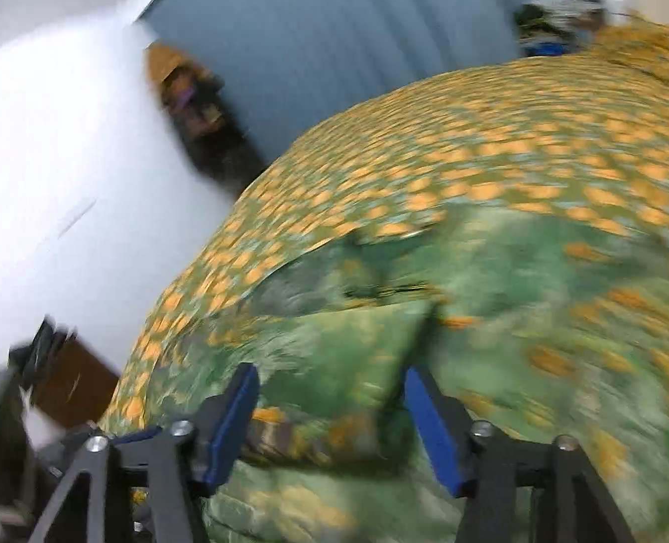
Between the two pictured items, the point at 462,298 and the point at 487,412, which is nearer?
the point at 487,412

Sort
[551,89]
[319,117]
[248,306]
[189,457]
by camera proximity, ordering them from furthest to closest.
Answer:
[319,117], [551,89], [248,306], [189,457]

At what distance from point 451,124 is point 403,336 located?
649mm

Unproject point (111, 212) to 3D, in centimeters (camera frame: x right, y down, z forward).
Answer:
(-143.6, -40.5, 156.9)

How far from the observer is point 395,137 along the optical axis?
0.755m

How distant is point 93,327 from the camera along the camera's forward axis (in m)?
1.382

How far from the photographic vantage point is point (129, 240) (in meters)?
1.674

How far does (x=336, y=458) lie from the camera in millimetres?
164

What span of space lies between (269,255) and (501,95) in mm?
806

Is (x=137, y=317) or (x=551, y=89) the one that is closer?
(x=551, y=89)

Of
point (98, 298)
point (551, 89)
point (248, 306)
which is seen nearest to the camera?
point (248, 306)

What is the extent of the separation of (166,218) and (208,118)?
787 mm

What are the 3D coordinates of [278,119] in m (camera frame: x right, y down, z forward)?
(-0.455, -1.256, 2.268)

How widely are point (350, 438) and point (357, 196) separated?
1.525 feet

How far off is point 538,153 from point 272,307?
1.600 feet

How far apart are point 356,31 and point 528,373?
226.4 centimetres

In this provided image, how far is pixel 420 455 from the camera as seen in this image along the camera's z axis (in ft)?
0.516

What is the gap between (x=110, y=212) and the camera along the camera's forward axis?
1.560m

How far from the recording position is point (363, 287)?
0.318 meters

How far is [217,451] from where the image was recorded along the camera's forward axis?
0.065 metres

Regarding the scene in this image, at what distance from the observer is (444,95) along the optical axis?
2.976 feet

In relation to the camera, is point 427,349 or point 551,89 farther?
point 551,89

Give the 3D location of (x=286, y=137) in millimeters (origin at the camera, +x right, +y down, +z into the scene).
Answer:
(-394, -1129, 2373)
